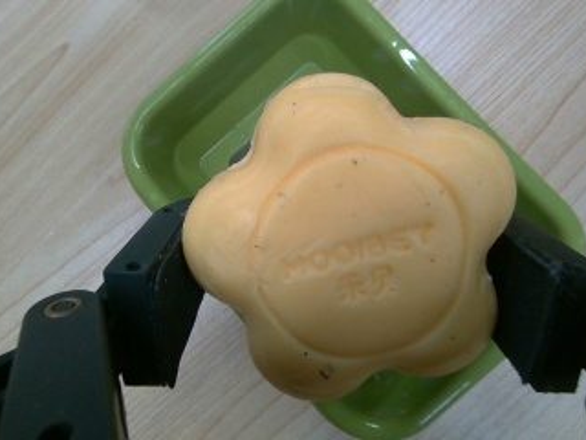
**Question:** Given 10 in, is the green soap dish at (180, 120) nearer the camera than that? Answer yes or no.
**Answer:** Yes

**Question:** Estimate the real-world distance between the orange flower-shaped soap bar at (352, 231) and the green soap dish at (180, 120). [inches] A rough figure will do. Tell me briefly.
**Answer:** Best guess: 3 in.

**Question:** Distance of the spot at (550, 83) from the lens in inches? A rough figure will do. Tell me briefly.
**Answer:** Approximately 6 in.

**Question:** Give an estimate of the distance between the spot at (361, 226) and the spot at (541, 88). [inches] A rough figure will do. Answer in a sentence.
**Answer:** The distance is about 5 in.

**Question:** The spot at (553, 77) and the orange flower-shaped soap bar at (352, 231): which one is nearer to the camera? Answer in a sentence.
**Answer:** The orange flower-shaped soap bar at (352, 231) is nearer the lens.

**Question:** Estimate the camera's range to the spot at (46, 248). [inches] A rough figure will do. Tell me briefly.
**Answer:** Approximately 6 in.

